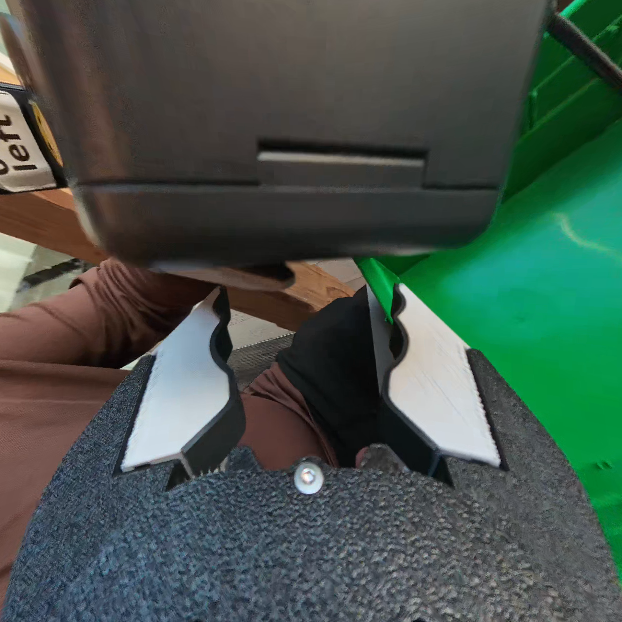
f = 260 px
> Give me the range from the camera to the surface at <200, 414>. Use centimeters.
6.8
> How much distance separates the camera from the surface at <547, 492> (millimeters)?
53
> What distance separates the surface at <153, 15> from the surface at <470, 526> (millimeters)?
84
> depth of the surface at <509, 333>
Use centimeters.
19.6
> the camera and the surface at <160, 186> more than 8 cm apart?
No
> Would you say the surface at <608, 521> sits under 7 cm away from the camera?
No
